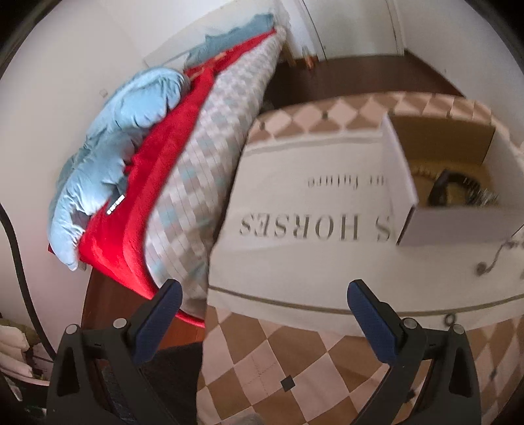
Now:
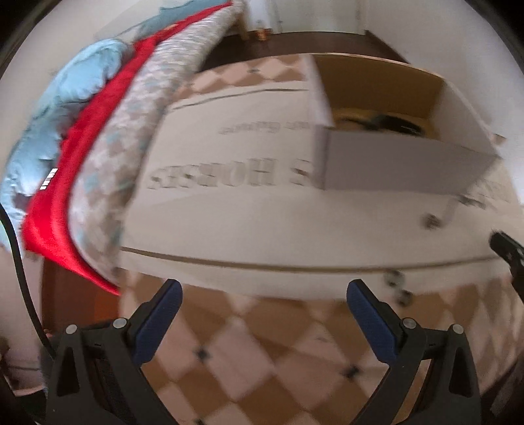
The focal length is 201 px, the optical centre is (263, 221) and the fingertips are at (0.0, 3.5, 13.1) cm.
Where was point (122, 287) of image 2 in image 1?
[207, 322]
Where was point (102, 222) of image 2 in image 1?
[182, 256]
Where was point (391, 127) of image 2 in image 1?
[454, 182]
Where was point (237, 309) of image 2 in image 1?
[325, 346]
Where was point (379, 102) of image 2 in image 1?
[443, 153]
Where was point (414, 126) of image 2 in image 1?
[474, 182]
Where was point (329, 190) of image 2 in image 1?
[407, 247]
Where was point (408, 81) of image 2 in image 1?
[467, 133]
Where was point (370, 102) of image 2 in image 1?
[436, 154]
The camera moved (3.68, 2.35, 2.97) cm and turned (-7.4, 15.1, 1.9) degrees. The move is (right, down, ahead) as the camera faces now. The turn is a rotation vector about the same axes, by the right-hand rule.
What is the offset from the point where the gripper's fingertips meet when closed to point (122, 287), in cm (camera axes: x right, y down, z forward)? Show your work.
Match in image 1: (207, 322)
Lens distortion: too large to triangulate
Estimated depth ≈ 17.0 cm
Right of the camera ≈ -15.4 cm
Down from the camera ≈ 7.2 cm
Offset = (right, down, depth) − fingertips = (-15.4, 7.2, 17.0) − (0.0, 3.5, 13.1) = (-15.4, 3.7, 3.9) cm
Between the fingers? no
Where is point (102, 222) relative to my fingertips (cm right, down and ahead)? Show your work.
Match in image 1: (182, 256)
Lens distortion: too large to triangulate
Estimated depth ≈ 22.5 cm
Right of the camera ≈ -23.6 cm
Down from the camera ≈ 0.1 cm
Offset = (right, down, depth) − fingertips = (-23.6, 0.1, 22.5) − (0.0, 3.5, 13.1) = (-23.6, -3.4, 9.4) cm
Between the fingers? no
